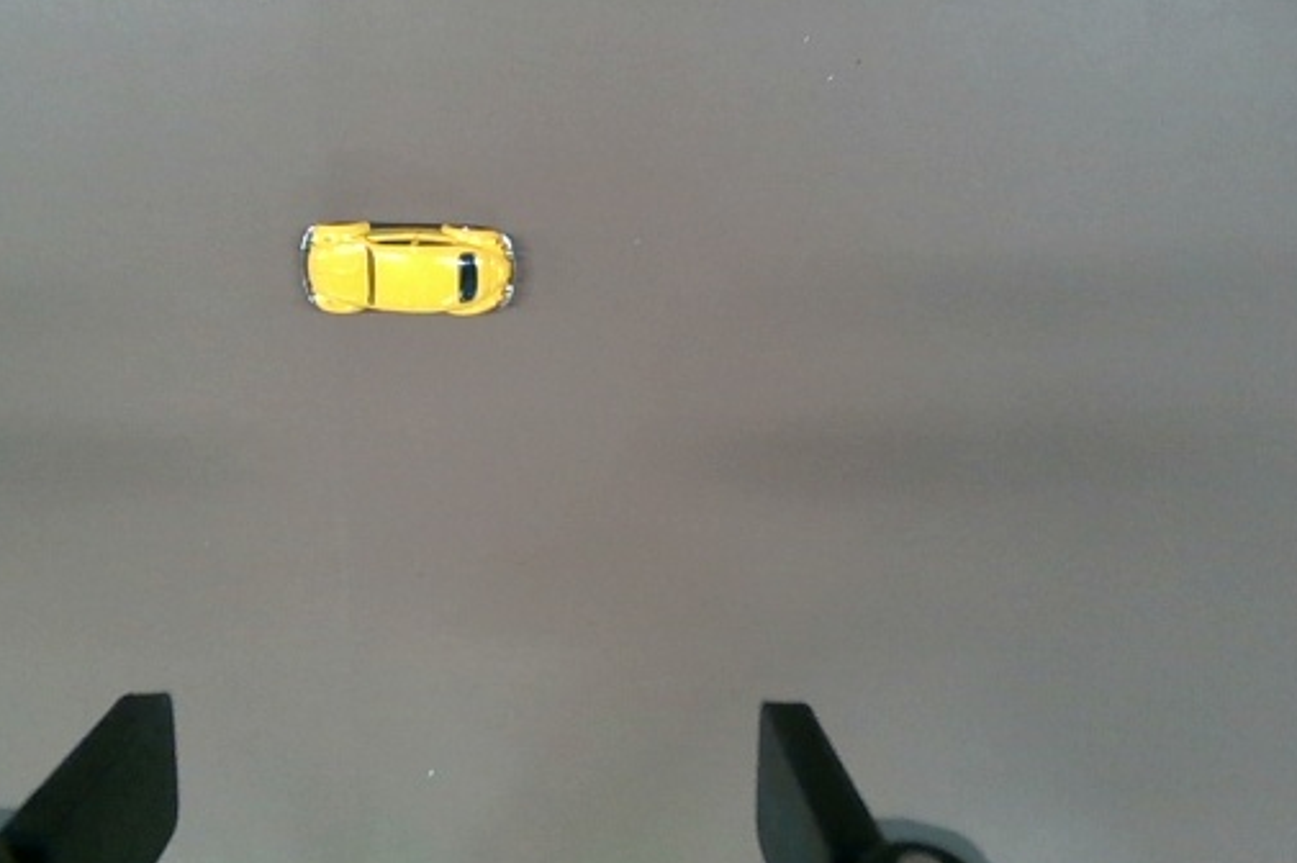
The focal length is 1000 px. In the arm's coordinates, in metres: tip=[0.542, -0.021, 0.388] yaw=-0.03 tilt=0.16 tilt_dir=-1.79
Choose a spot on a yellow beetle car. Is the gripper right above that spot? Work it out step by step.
Yellow beetle car: pixel (399, 268)
Spot straight below the gripper: (533, 280)
Offset right in the picture ≈ -0.066 m
Offset up in the picture ≈ 0.014 m
Picture right, in the arm's axes = (cos(yaw), sin(yaw)) = (cos(-0.03), sin(-0.03)) = (1.000, -0.030)
Picture up, in the arm's axes = (-sin(yaw), cos(yaw)) = (0.030, 1.000)
Move = offset right * picture right + offset up * picture up = -0.066 * (1.000, -0.030) + 0.014 * (0.030, 1.000) = (-0.066, 0.016) m
Goal = tip + move = (0.542, -0.021) + (-0.066, 0.016) = (0.476, -0.005) m
Distance to move = sqrt((-0.066)^2 + 0.016^2) = 0.068 m
Lined up (within 0.02 m)? 0.068 >= 0.02, so no
